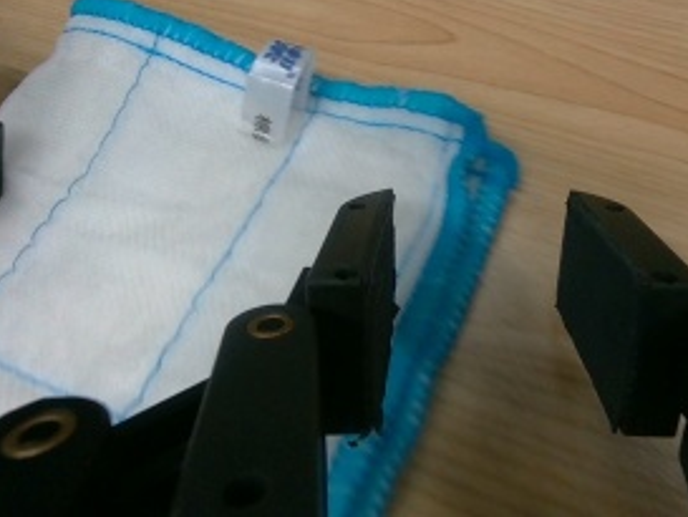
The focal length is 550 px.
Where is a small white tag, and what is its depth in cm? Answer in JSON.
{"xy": [283, 66], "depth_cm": 13.3}
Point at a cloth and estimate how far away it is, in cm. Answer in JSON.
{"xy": [71, 291], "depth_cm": 12.8}
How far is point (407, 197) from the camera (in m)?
0.124
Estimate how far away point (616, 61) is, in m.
0.150
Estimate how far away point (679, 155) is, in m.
0.135
